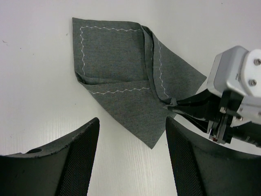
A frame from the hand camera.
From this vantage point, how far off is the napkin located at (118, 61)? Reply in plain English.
Roughly 0.394 m from the viewpoint.

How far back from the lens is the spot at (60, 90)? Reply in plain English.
The spot at (60, 90) sits about 0.353 m away.

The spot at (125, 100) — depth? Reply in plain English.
Estimated at 0.373 m.

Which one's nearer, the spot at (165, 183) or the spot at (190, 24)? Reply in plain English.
The spot at (165, 183), I think.

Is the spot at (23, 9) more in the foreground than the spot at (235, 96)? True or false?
False.

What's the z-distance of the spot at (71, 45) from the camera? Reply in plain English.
It's 0.374 m away.

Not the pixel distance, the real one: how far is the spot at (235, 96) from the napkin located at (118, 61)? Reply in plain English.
0.304 m

